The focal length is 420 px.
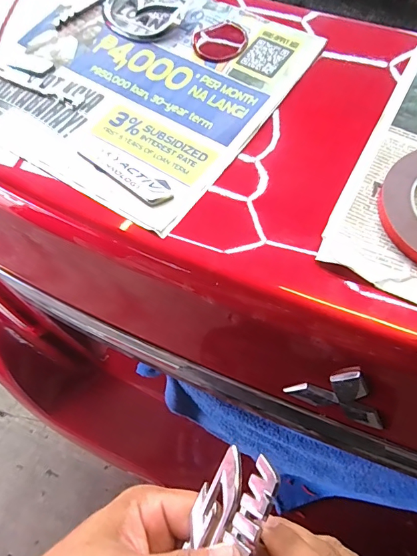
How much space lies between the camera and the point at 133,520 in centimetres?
23.4

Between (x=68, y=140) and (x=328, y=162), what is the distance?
25.0 cm

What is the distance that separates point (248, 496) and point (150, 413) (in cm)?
54.9

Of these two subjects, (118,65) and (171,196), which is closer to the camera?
(171,196)

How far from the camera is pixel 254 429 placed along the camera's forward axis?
0.57 meters

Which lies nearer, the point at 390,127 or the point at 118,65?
the point at 390,127

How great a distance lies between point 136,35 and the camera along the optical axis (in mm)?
482

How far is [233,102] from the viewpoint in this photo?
1.375ft

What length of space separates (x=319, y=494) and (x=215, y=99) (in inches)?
23.47

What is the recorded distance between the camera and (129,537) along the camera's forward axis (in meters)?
0.23

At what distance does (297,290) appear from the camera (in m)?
0.33

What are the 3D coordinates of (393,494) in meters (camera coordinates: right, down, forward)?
(0.239, 0.280, 0.544)

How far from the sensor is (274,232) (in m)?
0.34

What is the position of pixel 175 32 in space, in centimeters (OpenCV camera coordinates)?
(-3.7, -27.5, 47.2)

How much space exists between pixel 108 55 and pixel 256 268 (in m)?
0.31

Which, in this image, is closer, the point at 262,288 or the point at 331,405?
the point at 262,288

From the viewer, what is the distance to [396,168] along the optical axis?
0.36 metres

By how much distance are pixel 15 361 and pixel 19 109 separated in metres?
0.59

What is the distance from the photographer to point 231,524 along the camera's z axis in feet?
0.72

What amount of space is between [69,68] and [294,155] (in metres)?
0.27

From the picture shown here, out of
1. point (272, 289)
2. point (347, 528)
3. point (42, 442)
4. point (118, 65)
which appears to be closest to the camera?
point (272, 289)

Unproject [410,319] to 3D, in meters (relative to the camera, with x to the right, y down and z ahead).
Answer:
(0.144, 0.030, 0.300)

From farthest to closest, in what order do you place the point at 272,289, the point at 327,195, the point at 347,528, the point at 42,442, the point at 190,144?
the point at 42,442, the point at 347,528, the point at 190,144, the point at 327,195, the point at 272,289
